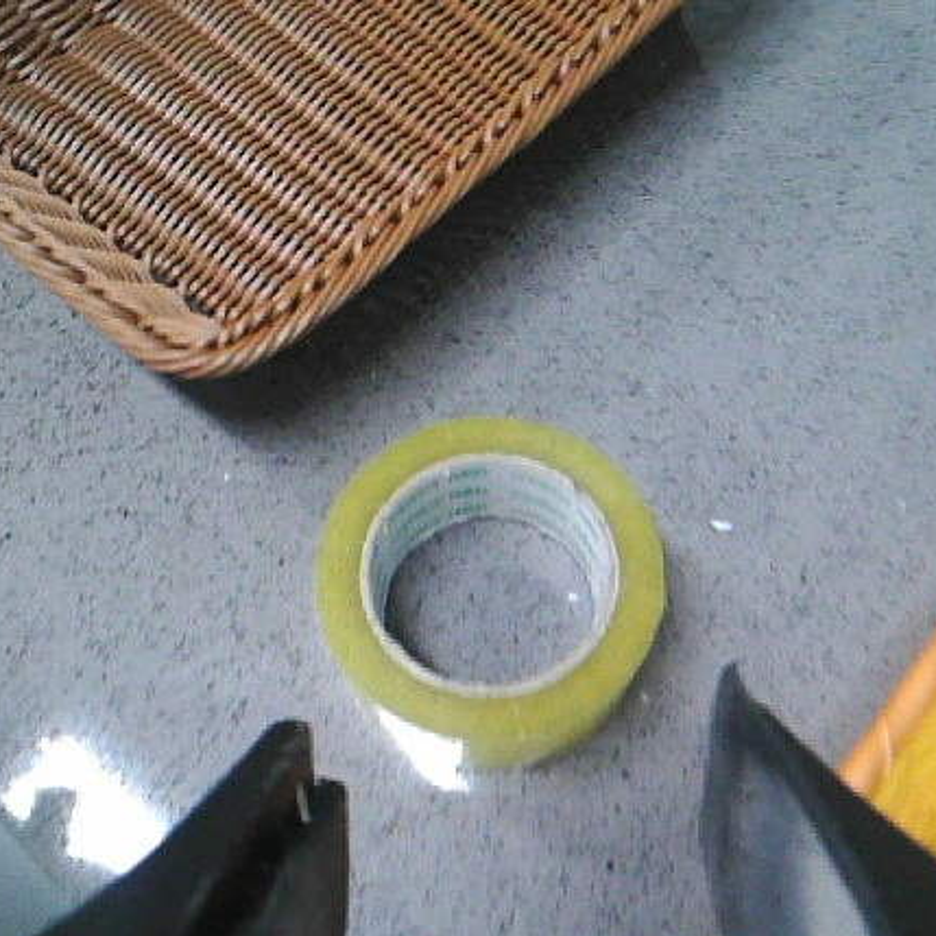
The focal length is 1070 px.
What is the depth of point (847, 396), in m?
0.420
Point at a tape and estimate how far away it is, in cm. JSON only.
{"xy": [463, 470], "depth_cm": 35.9}
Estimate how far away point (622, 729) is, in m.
0.367
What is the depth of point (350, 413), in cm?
41.5
